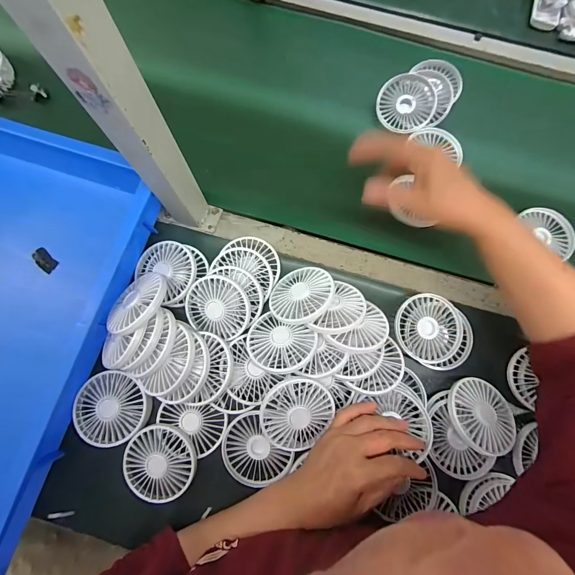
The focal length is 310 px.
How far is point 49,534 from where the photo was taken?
76.7cm

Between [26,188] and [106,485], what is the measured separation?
0.421 m

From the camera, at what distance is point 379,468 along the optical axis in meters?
0.306

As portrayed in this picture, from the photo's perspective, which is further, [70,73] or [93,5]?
[70,73]

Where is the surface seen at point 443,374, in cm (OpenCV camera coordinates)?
(20.9, 11.6, 40.8)

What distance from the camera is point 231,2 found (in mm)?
529

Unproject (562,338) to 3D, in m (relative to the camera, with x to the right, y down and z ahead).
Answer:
(0.277, 0.051, 0.307)

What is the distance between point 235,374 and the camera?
0.384m

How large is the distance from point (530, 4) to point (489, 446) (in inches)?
29.16

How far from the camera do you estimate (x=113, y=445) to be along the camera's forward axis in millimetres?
371

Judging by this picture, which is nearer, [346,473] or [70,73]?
[70,73]

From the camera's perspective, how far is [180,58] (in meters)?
0.555

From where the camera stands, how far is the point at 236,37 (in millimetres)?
567

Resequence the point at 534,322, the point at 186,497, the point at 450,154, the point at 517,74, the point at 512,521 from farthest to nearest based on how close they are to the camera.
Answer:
the point at 517,74 > the point at 450,154 > the point at 186,497 > the point at 534,322 > the point at 512,521

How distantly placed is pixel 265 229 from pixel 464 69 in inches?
18.98

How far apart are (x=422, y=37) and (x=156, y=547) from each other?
85.7 cm

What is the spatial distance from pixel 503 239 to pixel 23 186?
616mm

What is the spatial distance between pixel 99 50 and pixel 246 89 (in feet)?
1.635

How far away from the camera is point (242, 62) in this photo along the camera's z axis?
0.595 m

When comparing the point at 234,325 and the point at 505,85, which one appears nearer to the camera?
the point at 234,325

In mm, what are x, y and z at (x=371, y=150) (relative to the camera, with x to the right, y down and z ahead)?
(89, -145, 324)

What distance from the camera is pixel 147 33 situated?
0.507 m

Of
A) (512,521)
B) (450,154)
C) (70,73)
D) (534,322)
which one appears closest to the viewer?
(70,73)
